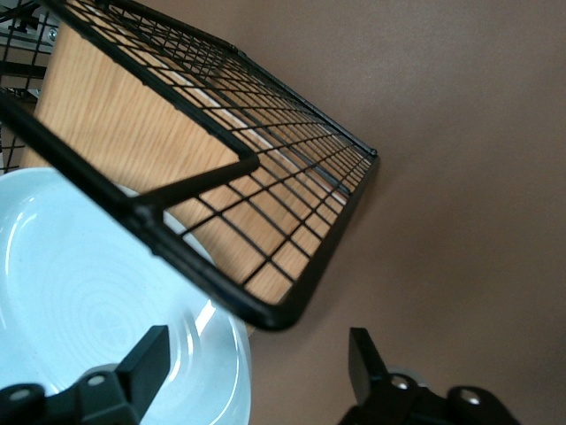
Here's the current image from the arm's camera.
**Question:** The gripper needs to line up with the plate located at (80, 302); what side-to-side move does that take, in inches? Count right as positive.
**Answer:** -4.1

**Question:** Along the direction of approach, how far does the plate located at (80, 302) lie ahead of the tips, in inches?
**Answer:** 1.2

